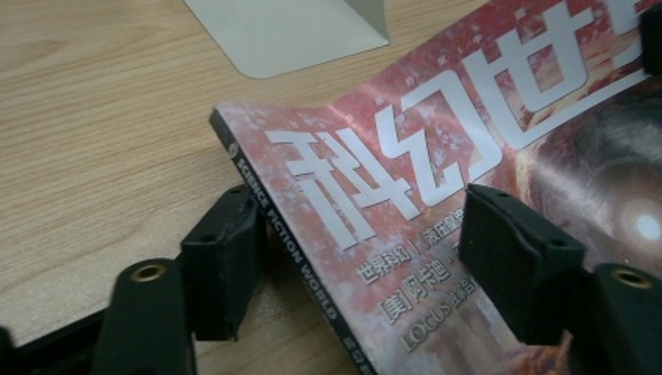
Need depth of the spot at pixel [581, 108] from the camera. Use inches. 5.0
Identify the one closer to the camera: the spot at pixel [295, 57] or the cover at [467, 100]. cover at [467, 100]
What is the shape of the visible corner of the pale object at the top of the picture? Rounded
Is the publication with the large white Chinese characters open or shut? It is shut.
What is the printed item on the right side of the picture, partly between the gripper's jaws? It is a science fiction magazine.
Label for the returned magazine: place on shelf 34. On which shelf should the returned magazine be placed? It should be placed on shelf 34.
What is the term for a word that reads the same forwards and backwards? A palindrome
